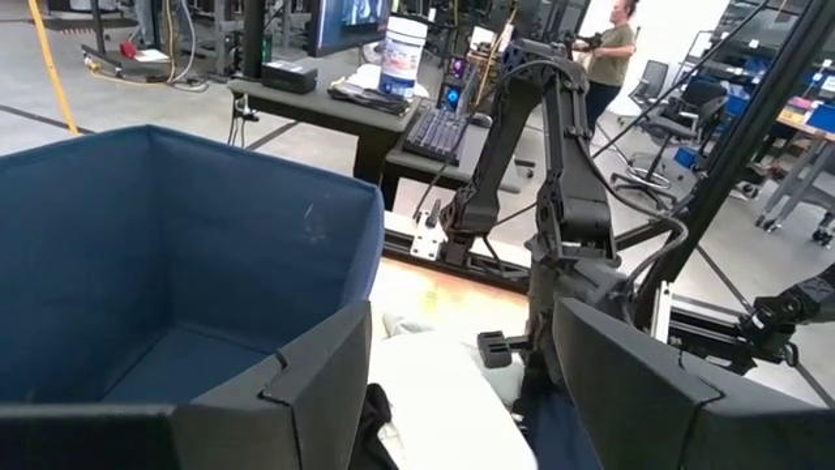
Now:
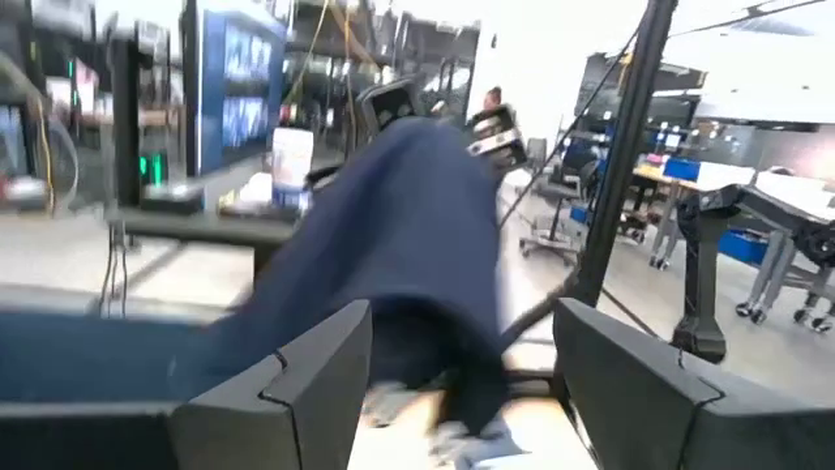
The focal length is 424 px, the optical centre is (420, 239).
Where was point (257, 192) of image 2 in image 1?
[366, 79]
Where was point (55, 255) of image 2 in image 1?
[175, 122]
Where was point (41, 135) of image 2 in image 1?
[165, 6]
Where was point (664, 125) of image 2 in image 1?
[827, 64]
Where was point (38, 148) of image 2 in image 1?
[162, 18]
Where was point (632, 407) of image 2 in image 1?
on the gripper
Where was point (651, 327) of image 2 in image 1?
[740, 289]
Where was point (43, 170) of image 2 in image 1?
[167, 40]
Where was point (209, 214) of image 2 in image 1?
[321, 96]
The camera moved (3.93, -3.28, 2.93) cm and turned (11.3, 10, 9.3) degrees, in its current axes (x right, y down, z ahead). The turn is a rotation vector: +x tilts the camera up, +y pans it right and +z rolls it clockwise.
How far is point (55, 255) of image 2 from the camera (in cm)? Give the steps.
Match in image 1: (175, 122)
Lens distortion: small
Corrected for the turn = (175, 122) rotated by (-11.3, -10, -9.3) degrees = (62, 250)
Parallax in x = 62 − 55 = 7 px, too small to triangulate
Estimated depth ≈ 285.8 cm
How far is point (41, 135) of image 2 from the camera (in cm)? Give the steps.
Match in image 1: (165, 6)
Lens distortion: small
Corrected for the turn = (165, 6) rotated by (-11.3, -10, -9.3) degrees = (47, 133)
Parallax in x = 47 − 41 = 6 px, too small to triangulate
Estimated depth ≈ 362.2 cm
